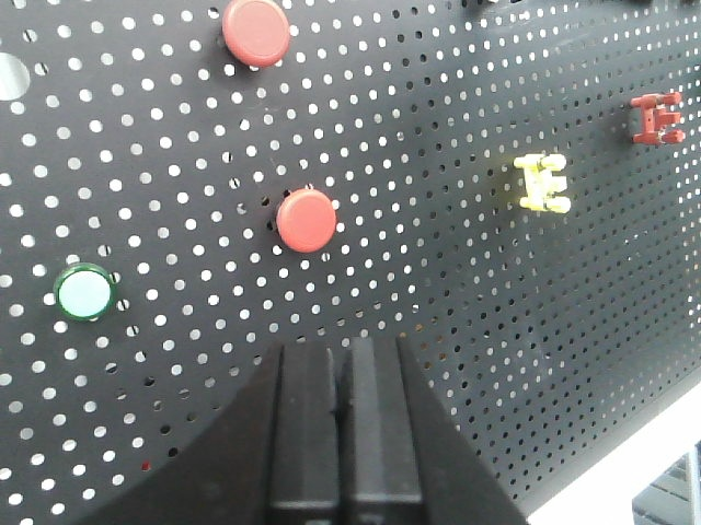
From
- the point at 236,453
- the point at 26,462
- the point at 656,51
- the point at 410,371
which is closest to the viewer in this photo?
the point at 236,453

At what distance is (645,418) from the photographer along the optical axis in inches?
22.56

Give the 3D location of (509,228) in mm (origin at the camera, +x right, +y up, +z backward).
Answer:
(139, 9, -439)

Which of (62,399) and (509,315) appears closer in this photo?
(62,399)

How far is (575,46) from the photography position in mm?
461

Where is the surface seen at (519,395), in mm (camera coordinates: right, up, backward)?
(155, -134, -467)

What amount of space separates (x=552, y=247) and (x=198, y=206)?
31.0 cm

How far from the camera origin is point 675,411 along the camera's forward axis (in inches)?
23.10

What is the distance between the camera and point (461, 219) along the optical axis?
1.352ft

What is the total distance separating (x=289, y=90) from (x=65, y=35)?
0.124 m

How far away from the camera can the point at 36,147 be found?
0.895 feet

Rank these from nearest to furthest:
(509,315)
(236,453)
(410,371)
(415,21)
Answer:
(236,453), (410,371), (415,21), (509,315)

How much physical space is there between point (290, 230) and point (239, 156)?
0.054 meters

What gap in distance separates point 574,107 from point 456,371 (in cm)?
24.7

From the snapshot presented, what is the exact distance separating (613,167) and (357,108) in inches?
10.92

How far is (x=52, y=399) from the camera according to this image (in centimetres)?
28.7

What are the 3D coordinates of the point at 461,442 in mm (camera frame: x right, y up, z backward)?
(19, -31, -82)

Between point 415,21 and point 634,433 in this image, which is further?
point 634,433

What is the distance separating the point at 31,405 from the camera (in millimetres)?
282

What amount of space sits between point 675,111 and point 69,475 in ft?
1.950

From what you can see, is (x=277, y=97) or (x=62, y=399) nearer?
(x=62, y=399)

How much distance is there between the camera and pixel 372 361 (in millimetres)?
103

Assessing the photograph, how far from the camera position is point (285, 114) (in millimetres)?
335
